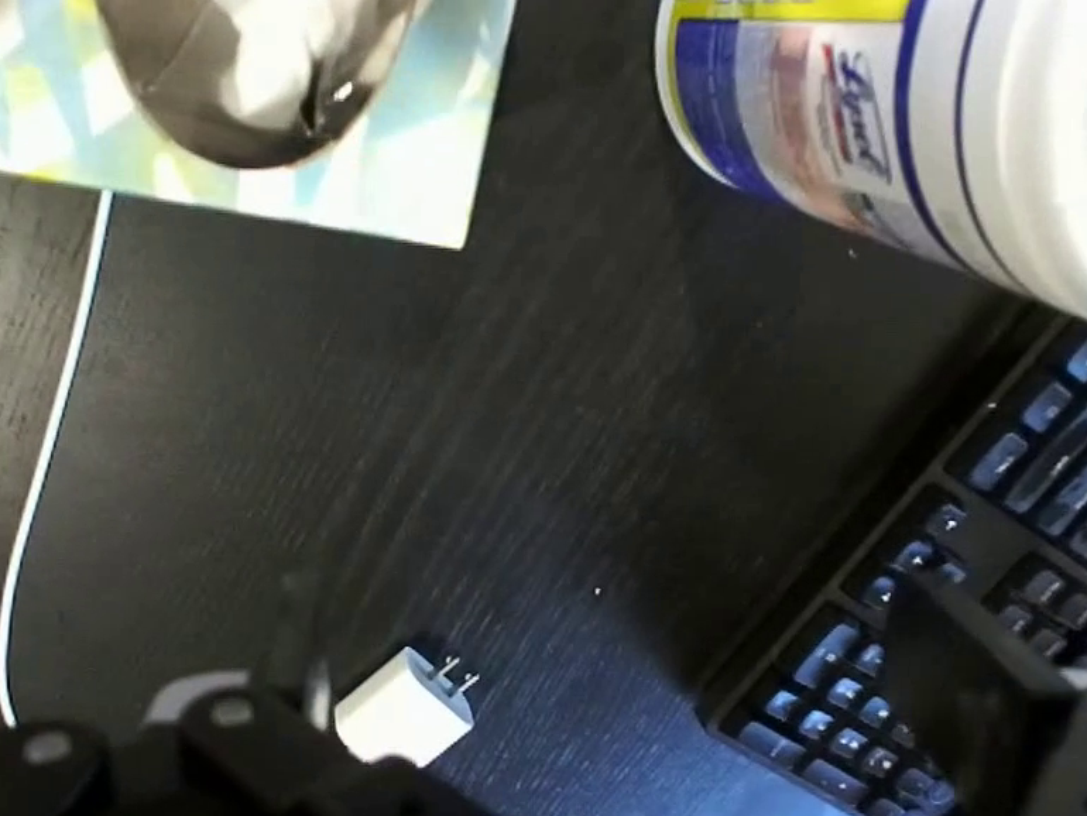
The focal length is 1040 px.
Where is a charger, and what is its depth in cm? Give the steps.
Location: (403, 715)
Endpoints: (376, 669), (445, 750)
Size in pixels = sqrt((445 - 376)^2 + (750 - 669)^2) = 106 px
Physical size ≈ 4.6 cm
Depth = focal length * physical size / size in pixels = 1040 * 4.6 / 106 = 45.1 cm
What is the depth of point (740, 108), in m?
0.294
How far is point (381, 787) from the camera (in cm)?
9.5
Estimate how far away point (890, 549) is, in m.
0.434
